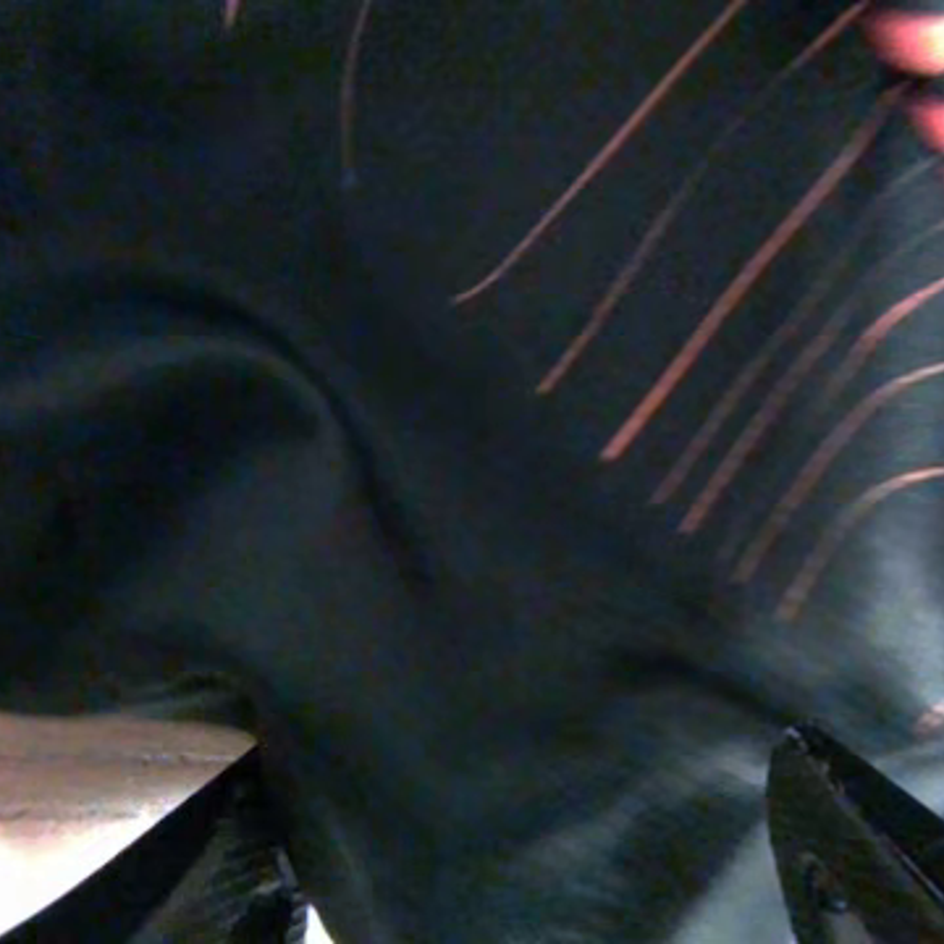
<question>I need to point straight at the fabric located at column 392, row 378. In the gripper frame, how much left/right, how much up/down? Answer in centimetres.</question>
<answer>The gripper should go 1.6 centimetres left and 4.1 centimetres up.</answer>
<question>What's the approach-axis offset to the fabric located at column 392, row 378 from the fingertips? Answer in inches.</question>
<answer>Around 0.7 inches forward.</answer>
